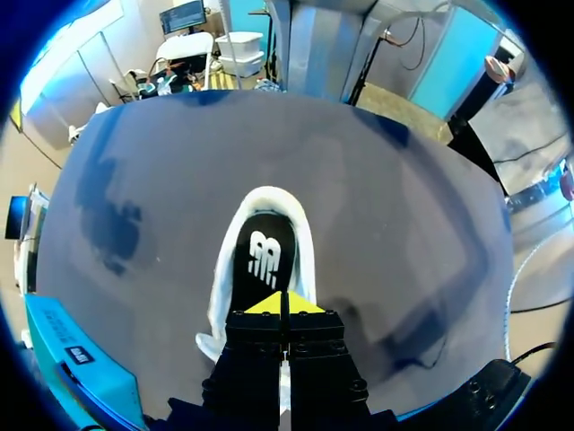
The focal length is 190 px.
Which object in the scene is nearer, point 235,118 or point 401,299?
point 401,299

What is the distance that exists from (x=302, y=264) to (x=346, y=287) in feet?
0.372

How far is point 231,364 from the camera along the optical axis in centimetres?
5.3

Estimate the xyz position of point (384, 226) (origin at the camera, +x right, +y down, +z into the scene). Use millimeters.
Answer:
(156, 11, 272)

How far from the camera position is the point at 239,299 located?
187 millimetres

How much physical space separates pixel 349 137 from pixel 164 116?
1.386 feet

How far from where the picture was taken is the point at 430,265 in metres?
0.254

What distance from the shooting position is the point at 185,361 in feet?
0.635

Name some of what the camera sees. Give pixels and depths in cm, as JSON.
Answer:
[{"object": "insole", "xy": [265, 260], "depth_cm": 18.1}]

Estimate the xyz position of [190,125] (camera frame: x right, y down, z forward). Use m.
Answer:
(-0.198, -0.197, 0.325)

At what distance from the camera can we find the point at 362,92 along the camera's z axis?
1539 mm

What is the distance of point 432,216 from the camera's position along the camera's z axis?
0.283 meters

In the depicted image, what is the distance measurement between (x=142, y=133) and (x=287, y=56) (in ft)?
1.874

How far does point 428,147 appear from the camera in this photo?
0.342 metres

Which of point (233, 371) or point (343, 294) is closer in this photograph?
point (233, 371)

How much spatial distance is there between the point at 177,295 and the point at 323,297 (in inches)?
8.17

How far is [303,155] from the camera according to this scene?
306 millimetres

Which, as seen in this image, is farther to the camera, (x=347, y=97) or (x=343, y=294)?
(x=347, y=97)
